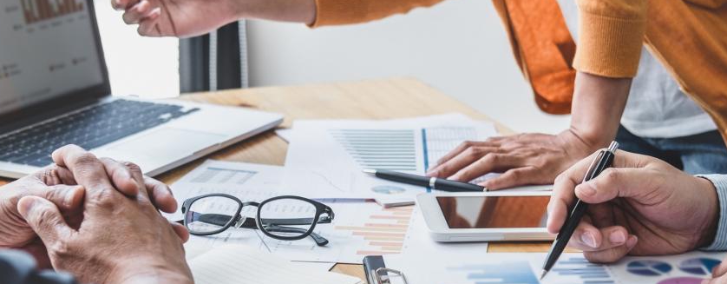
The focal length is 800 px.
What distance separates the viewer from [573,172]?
0.82 meters

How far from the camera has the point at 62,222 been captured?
0.76 metres

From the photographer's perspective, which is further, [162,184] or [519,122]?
[519,122]

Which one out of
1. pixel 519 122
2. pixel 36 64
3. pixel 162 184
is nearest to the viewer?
pixel 162 184

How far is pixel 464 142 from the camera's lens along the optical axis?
43.7 inches

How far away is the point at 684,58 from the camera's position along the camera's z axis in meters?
1.10

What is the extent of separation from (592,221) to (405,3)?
688 millimetres

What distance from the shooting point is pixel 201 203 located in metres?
0.96

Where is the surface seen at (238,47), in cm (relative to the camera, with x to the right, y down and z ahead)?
(-39, -29, 247)

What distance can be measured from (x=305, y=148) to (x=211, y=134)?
0.15 metres

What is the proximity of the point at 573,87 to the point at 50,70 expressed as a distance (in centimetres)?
88

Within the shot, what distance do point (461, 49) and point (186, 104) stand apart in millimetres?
1486

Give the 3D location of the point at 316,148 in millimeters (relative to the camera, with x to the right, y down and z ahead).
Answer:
(-71, 10, 1218)

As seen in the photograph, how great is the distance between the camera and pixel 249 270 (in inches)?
29.9

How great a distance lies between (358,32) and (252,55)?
35cm

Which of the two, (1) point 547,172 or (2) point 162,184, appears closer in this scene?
(2) point 162,184

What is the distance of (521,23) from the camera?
138 centimetres

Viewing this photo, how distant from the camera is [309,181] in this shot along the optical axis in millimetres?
1061

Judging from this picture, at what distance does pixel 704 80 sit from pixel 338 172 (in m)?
0.52

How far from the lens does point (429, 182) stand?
103 cm

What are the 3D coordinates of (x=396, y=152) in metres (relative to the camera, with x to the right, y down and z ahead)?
(0.05, 0.02, 1.19)

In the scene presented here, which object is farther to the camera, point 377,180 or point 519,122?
point 519,122

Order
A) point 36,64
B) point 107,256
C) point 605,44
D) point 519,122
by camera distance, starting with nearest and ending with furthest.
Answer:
1. point 107,256
2. point 605,44
3. point 36,64
4. point 519,122
